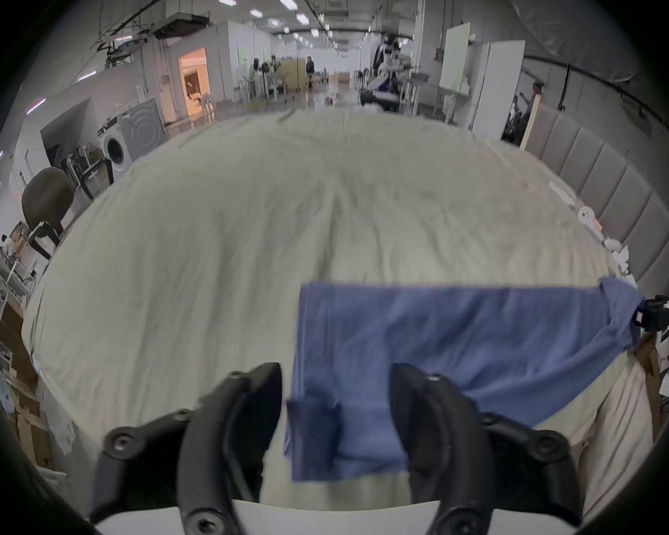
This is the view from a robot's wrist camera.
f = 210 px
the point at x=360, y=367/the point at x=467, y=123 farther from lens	The point at x=467, y=123
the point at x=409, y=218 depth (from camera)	0.259 metres
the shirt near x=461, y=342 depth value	0.144 metres
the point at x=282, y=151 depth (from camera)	0.398 metres
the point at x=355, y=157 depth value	0.374 metres
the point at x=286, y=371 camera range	0.143 metres
